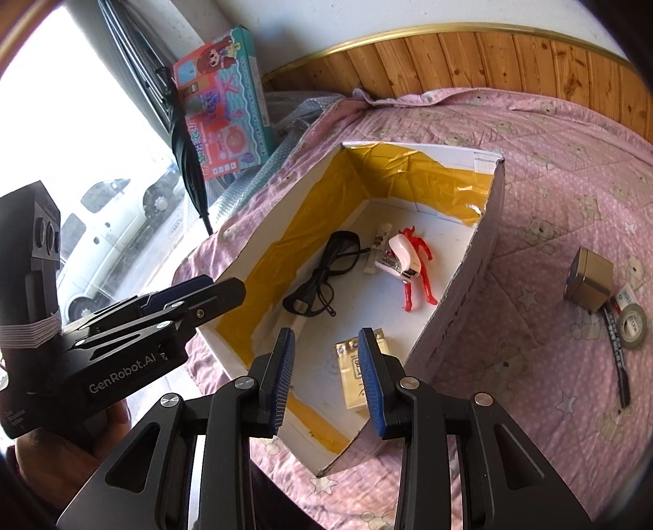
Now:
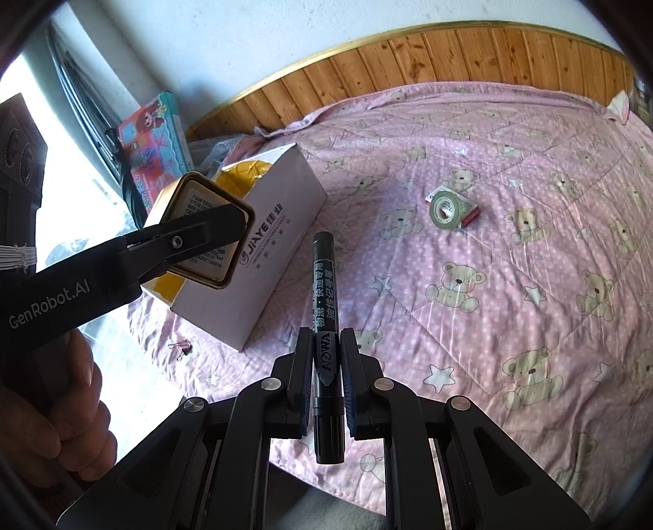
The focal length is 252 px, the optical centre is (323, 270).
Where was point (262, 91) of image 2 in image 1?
[374, 48]
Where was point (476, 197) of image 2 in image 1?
[644, 304]
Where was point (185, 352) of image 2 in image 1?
hidden
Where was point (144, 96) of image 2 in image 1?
[210, 31]
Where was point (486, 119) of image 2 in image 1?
[638, 182]
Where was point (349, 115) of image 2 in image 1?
[487, 108]
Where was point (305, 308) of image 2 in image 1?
hidden
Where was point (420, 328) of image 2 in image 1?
[582, 460]
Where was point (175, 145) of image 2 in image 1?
[248, 92]
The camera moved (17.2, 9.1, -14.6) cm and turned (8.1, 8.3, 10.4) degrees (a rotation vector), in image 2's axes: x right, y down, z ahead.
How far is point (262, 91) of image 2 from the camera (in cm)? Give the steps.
In image 1: (374, 48)
Lens distortion: too large to triangulate
Depth by eye ~ 69.5 cm
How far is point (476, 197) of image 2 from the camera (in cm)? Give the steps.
In image 1: (644, 304)
Lens distortion: too large to triangulate
Depth by eye ~ 29.7 cm
